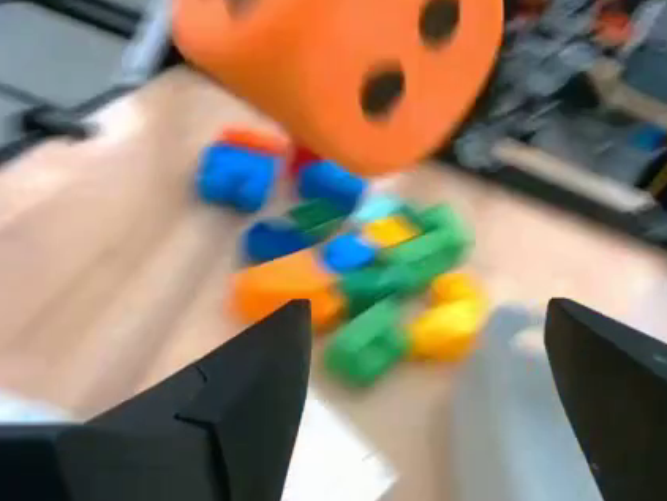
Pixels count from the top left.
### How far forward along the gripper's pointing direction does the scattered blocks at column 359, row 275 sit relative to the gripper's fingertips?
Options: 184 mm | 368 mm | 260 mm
260 mm

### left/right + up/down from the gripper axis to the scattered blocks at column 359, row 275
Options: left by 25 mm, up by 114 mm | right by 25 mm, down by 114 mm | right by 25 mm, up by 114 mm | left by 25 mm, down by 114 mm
left by 25 mm, down by 114 mm

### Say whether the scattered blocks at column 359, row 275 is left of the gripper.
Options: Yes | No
Yes

